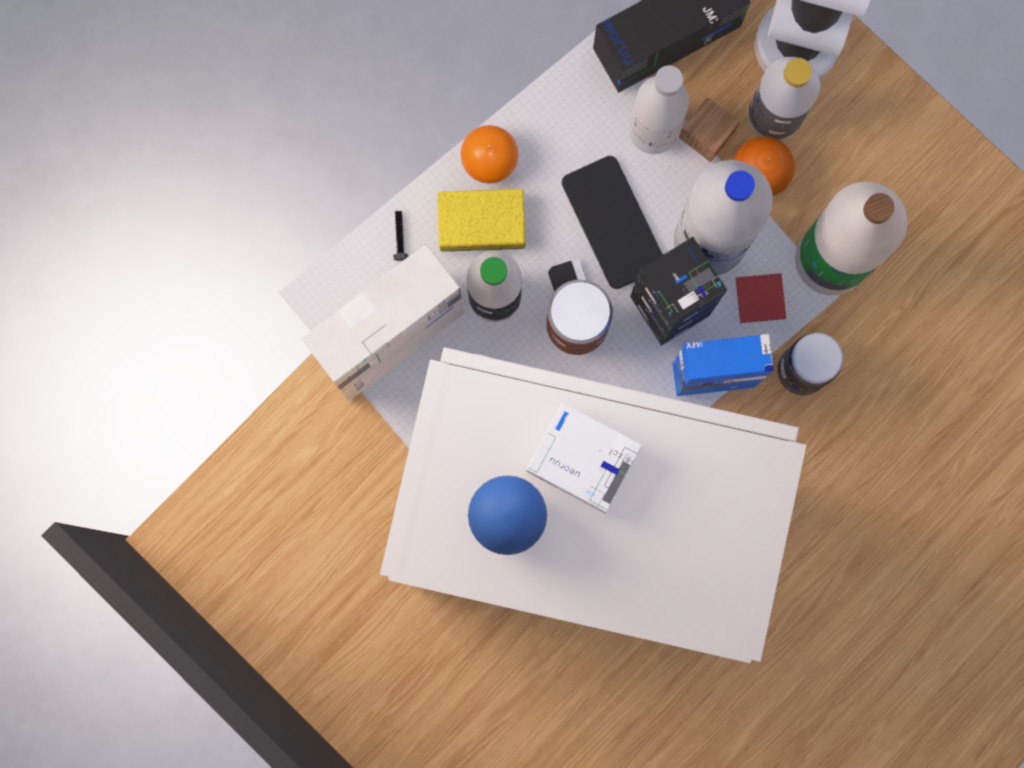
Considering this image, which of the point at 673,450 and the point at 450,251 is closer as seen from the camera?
the point at 673,450

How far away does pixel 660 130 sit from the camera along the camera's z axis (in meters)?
2.248

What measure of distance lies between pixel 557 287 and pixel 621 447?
54.7 centimetres

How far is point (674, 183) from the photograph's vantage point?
2.362 m

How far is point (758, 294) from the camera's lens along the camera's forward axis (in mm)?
2340

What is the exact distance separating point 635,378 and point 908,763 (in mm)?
550

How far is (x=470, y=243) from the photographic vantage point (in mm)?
2318

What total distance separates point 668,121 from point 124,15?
1.335 meters

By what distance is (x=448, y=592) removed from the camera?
1.834 metres

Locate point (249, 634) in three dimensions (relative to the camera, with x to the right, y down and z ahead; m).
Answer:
(-0.308, 0.294, 2.302)

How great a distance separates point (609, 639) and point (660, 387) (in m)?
0.304

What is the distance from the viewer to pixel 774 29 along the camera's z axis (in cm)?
223.1

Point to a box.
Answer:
[583,458]

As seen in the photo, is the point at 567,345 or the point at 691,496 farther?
the point at 567,345

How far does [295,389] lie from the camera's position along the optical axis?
2335 millimetres

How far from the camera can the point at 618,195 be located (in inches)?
92.62

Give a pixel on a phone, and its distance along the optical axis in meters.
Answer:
[611, 220], 2.349 meters

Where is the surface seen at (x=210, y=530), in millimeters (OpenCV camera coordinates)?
(-356, 173, 2316)
